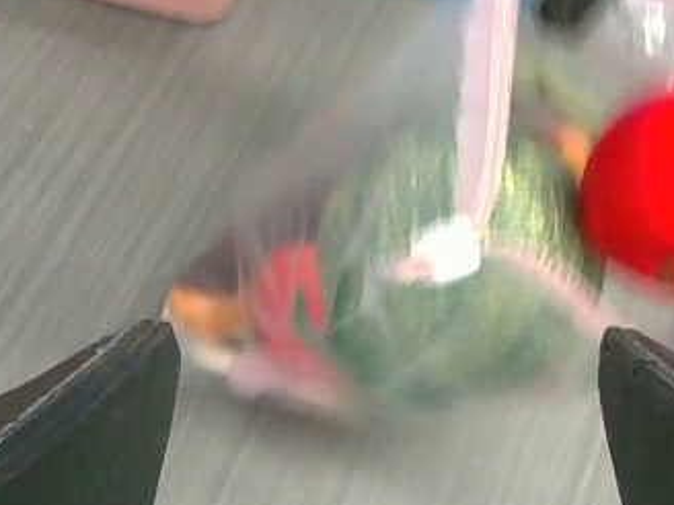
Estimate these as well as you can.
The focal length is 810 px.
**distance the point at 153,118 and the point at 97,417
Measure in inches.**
17.4 in

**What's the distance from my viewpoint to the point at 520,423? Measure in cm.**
48.7 cm

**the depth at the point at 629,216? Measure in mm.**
270 mm

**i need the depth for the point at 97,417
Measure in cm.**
11.2 cm

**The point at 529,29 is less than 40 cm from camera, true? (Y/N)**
Y

